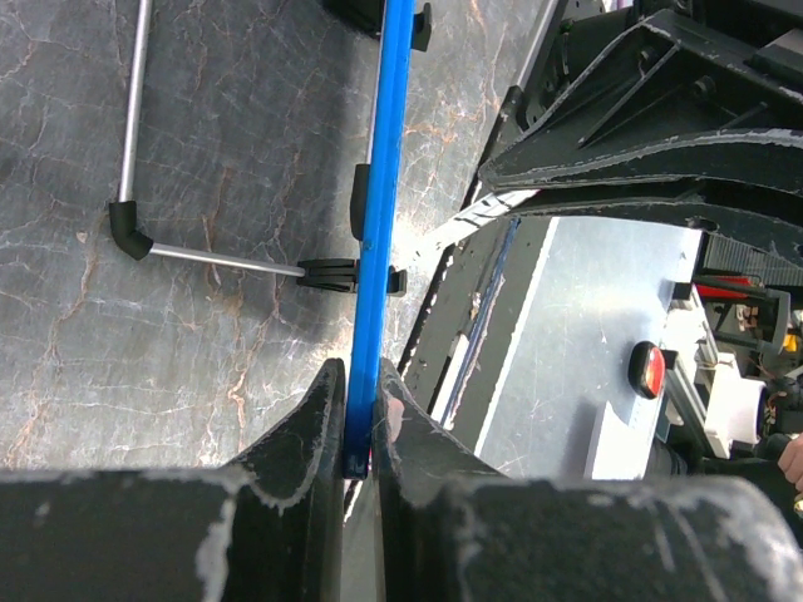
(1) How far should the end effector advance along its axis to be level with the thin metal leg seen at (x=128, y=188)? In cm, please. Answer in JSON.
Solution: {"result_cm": 10}
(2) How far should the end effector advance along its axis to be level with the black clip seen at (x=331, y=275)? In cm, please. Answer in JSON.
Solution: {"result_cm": 13}
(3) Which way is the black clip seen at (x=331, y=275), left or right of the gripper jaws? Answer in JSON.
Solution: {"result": "left"}
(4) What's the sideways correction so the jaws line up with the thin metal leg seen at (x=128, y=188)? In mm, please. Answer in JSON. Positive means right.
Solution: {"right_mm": -98}
